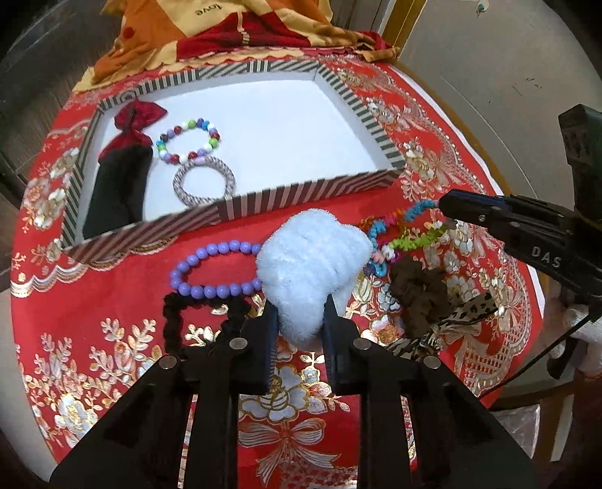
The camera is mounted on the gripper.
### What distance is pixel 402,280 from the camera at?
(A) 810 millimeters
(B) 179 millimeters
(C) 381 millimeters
(B)

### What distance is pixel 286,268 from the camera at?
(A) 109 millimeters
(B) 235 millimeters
(A)

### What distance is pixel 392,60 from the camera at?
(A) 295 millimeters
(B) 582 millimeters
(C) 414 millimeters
(C)

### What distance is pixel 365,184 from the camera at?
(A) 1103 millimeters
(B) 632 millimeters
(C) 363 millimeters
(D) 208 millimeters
(D)

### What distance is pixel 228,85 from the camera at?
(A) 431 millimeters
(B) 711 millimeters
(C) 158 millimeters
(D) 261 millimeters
(D)

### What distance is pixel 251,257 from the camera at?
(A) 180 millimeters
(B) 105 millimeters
(A)

